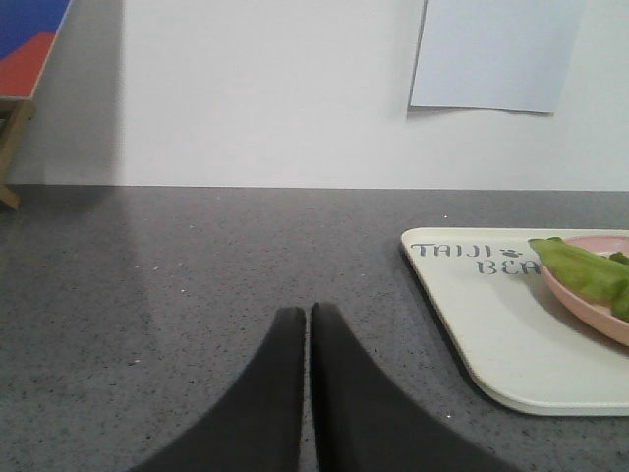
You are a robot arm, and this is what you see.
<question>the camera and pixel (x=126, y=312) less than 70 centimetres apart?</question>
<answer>yep</answer>
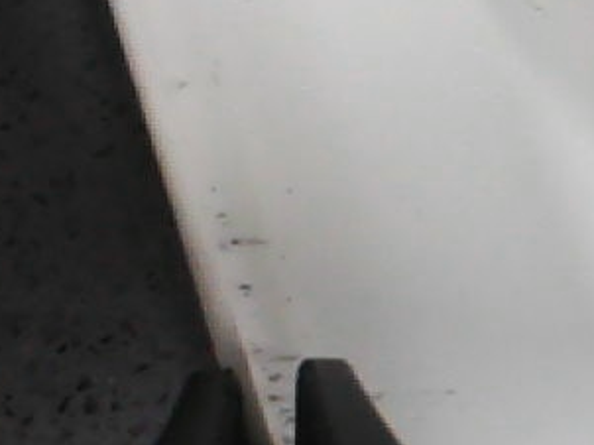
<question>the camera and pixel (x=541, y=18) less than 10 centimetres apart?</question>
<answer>nope</answer>
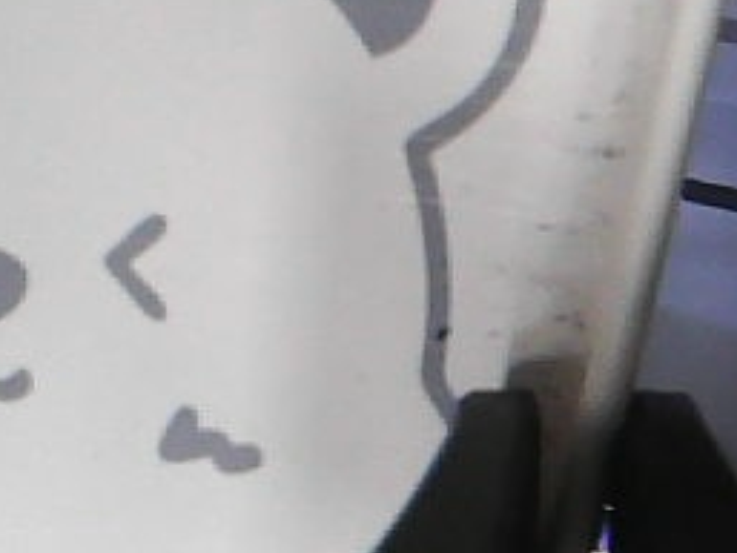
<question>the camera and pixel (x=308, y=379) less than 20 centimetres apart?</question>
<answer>yep</answer>
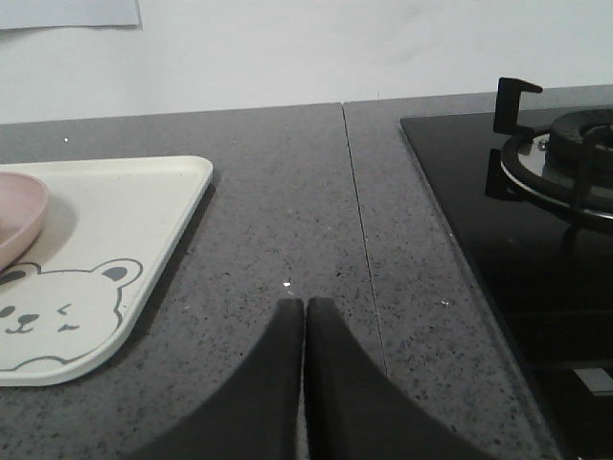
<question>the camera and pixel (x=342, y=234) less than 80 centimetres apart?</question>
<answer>yep</answer>
